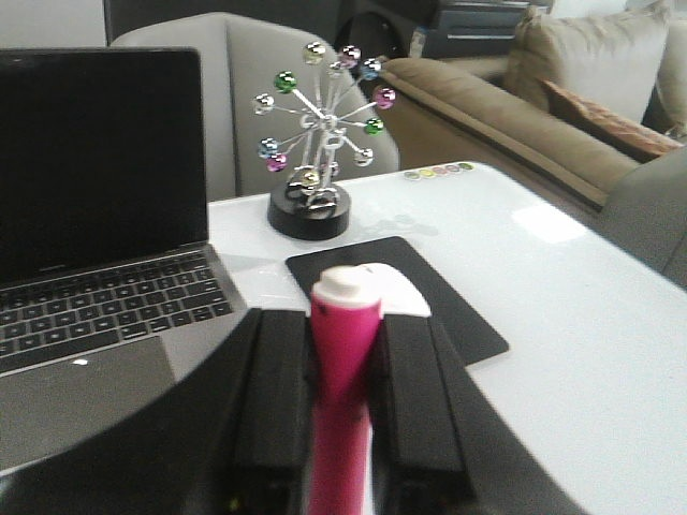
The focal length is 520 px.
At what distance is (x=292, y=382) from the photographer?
0.296ft

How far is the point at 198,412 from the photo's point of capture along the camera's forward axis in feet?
0.252

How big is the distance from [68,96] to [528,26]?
146.0 centimetres

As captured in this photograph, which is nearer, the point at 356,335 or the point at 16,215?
the point at 356,335

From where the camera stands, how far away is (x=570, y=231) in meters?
0.744

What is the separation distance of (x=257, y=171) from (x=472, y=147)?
707 millimetres

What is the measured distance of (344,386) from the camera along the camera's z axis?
0.109 meters

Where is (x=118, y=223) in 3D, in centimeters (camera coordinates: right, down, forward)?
(-22.6, -1.0, 53.0)

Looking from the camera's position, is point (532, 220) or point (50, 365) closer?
point (50, 365)

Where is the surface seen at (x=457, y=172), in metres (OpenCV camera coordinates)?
(0.185, -0.100, 0.858)

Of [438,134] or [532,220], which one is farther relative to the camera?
[438,134]

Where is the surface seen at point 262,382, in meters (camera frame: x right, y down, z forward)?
(-0.014, 0.025, 0.090)

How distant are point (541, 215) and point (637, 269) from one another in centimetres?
14.6

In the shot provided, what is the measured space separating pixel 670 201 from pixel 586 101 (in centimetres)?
59.0

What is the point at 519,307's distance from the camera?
587 millimetres

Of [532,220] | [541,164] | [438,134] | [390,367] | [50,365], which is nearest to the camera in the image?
[390,367]

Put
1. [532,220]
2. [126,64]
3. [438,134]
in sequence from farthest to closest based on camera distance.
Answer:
[438,134] → [532,220] → [126,64]

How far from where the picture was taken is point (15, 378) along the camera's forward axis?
0.411 m

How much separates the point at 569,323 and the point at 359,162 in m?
0.304

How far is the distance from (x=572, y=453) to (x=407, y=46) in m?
1.623

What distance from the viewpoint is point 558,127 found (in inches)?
49.88

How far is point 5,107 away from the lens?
44.4 cm

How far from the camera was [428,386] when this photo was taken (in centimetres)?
8.9
